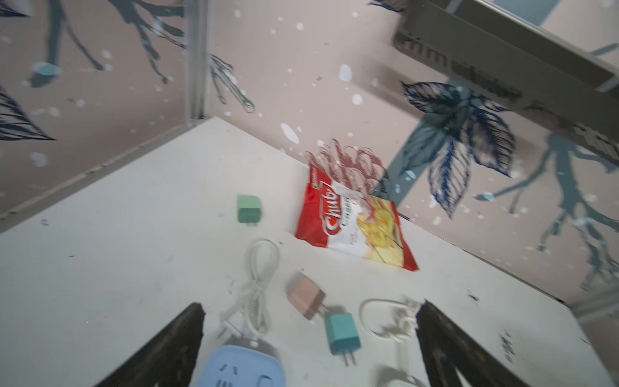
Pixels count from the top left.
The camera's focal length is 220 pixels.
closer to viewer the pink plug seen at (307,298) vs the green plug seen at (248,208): The pink plug.
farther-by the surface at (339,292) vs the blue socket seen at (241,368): 141 mm.
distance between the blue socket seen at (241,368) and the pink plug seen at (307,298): 120 mm.
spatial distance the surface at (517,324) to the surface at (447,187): 321 mm.
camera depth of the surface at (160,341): 71 mm.
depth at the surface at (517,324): 492 mm.
